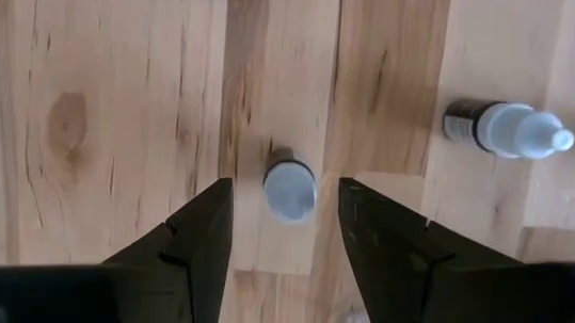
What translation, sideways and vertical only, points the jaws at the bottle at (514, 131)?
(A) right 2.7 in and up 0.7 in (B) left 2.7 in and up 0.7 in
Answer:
A
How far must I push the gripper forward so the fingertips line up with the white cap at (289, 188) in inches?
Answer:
0.3 in
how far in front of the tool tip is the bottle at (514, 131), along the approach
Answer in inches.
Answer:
0.2 in
